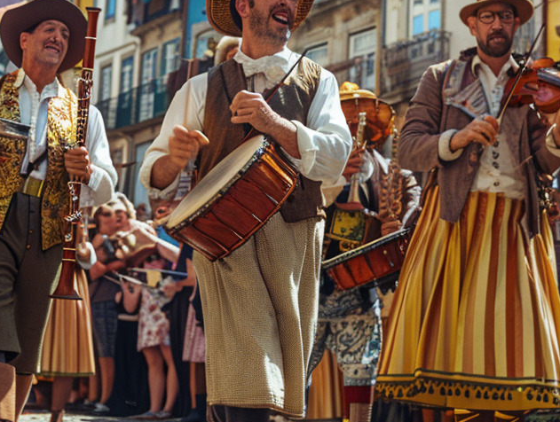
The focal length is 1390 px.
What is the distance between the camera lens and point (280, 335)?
5.57 metres

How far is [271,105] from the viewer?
564cm

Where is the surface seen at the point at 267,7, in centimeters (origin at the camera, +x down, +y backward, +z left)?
(-85, -581, 5)

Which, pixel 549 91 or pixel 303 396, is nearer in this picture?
pixel 303 396

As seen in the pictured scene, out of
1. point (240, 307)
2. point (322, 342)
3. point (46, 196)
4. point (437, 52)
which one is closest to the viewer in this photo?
point (240, 307)

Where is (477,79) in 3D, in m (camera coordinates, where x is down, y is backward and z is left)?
(-0.68, -7.13, -1.01)

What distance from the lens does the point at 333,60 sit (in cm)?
3395

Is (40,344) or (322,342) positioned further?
(322,342)

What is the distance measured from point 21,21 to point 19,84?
1.18ft

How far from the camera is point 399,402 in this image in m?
6.76

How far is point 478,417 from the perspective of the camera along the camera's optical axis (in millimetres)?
6710

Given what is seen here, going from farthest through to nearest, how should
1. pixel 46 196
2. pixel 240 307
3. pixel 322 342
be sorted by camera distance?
1. pixel 322 342
2. pixel 46 196
3. pixel 240 307

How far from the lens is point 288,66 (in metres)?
5.81

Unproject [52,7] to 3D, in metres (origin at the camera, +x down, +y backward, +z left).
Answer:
(-1.02, -6.89, 1.13)

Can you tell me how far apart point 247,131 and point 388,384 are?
1.79 meters

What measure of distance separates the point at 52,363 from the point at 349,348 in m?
3.66

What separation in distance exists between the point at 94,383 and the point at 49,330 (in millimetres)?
4058

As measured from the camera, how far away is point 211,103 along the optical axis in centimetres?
576

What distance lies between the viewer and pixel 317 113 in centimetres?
569

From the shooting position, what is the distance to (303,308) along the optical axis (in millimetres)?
5707

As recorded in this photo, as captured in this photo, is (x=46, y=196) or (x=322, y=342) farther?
(x=322, y=342)

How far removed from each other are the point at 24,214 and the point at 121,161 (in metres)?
38.4

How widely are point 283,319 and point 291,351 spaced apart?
131 mm
